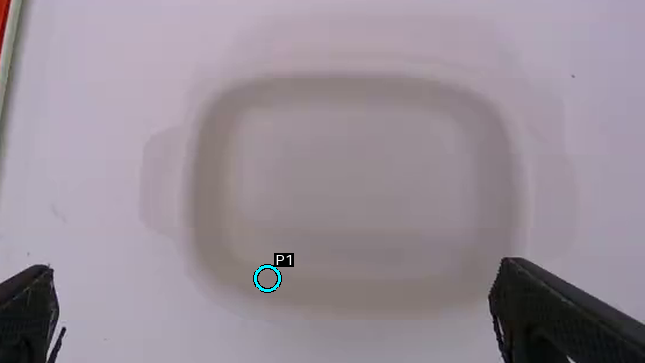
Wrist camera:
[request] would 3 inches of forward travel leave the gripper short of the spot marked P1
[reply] Yes
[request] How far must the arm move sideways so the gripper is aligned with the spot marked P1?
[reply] Left: 0.2 inches
